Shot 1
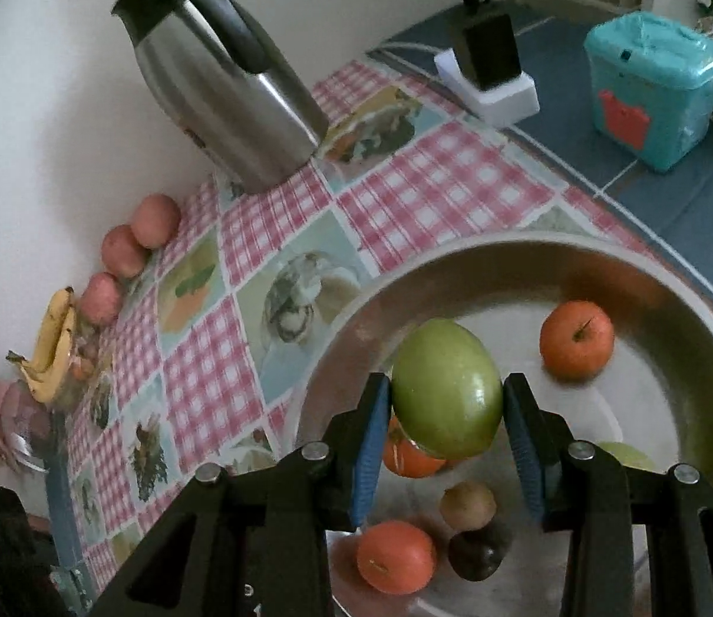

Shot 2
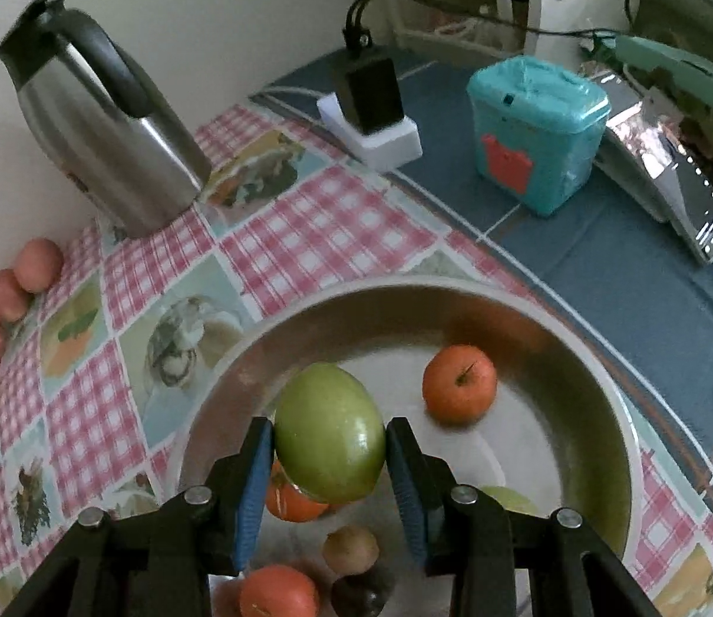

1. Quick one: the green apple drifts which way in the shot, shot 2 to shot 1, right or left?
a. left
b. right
b. right
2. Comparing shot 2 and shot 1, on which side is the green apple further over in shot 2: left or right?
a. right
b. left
b. left
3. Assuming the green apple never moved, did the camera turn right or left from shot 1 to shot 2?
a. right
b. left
a. right
